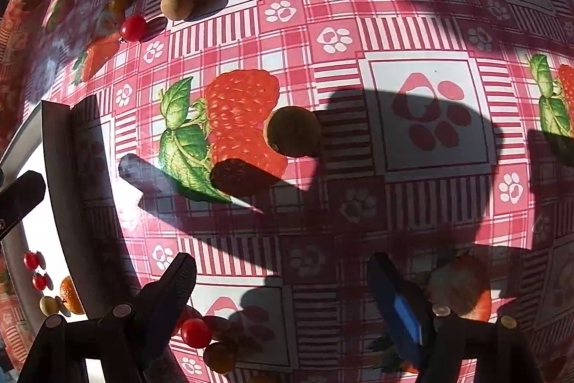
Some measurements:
Suppose someone exchanges the positions of the brown longan and the cherry tomato at (196, 333); where would the cherry tomato at (196, 333) sit relative to the brown longan in the photo, right or left?

right

Scanning the image column by column from left to right, which do you reach first, the brown longan or the cherry tomato at (196, 333)?

the cherry tomato

If this image loads line by line from the top down, which of the cherry tomato at (196, 333) or the brown longan appears on screen first?

the brown longan

